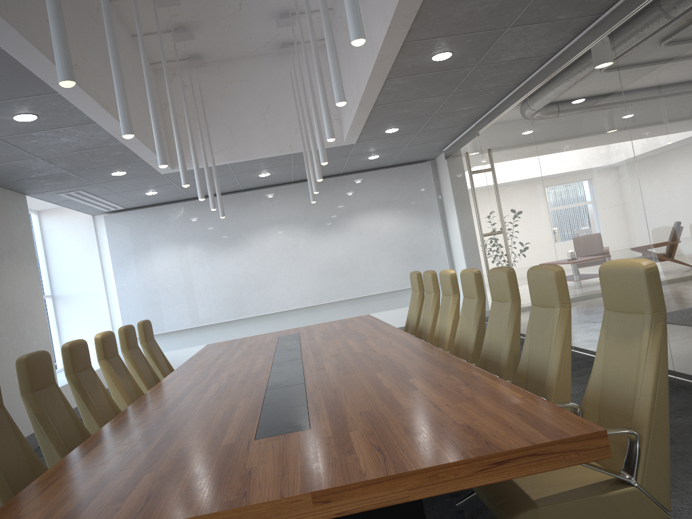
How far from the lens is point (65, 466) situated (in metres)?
2.90

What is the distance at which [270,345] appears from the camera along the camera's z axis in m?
6.71

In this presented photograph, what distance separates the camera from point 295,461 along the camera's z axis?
234cm

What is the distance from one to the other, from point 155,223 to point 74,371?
7284 millimetres

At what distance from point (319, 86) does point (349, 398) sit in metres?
2.61

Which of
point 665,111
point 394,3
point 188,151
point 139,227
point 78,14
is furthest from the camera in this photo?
point 139,227

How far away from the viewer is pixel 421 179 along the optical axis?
40.3 ft

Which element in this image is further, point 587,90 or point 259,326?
point 259,326

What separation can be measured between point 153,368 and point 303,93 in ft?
12.1

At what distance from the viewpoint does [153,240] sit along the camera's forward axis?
38.6ft

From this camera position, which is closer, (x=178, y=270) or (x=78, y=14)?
(x=78, y=14)

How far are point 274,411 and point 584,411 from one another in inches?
65.8

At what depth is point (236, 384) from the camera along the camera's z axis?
175 inches

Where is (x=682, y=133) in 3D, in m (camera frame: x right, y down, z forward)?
(2.72, -1.02, 4.85)

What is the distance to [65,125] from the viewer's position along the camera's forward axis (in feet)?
19.7

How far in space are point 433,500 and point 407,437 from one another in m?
1.80

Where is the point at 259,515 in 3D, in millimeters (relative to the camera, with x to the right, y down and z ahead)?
(-285, 839, 1966)

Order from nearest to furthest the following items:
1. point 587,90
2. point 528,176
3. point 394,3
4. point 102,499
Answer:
point 102,499, point 394,3, point 587,90, point 528,176

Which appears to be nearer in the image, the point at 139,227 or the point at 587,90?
the point at 587,90

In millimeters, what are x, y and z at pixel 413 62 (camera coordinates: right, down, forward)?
(670, -1964, 5974)

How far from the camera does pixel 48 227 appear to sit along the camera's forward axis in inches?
463

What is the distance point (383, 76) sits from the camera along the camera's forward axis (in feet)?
20.3

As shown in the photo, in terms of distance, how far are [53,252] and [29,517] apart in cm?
1062
